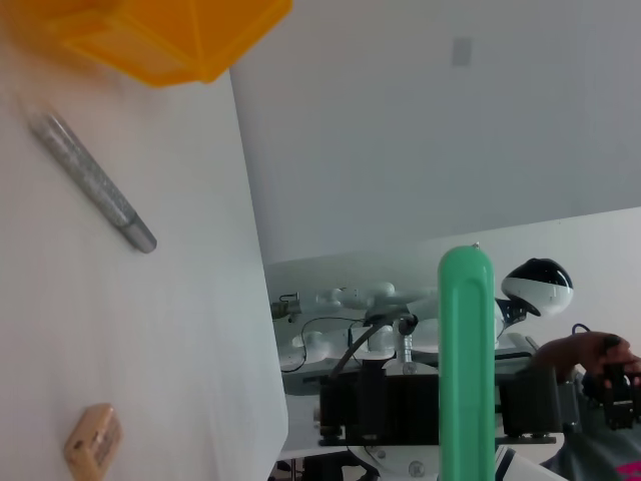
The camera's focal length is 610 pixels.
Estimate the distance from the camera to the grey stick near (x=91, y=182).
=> The camera sees the grey stick near (x=91, y=182) at a depth of 0.326 m.
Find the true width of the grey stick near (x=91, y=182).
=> The real-world width of the grey stick near (x=91, y=182) is close to 0.015 m.
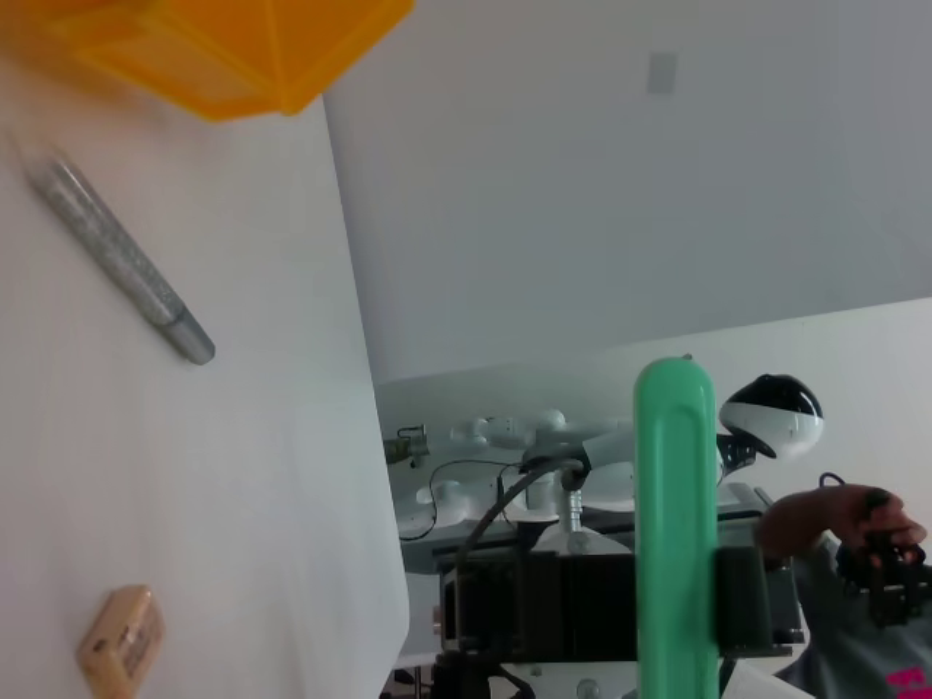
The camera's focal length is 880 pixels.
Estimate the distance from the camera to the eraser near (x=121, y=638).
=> The camera sees the eraser near (x=121, y=638) at a depth of 0.279 m.
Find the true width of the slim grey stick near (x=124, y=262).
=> The real-world width of the slim grey stick near (x=124, y=262) is close to 0.016 m.
